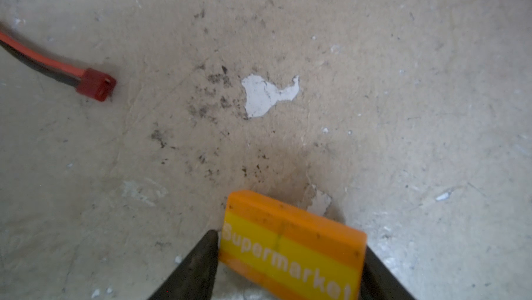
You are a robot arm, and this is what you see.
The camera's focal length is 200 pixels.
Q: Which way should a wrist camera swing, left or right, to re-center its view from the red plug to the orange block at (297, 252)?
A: right
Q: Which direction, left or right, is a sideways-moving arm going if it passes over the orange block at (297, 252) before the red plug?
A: left
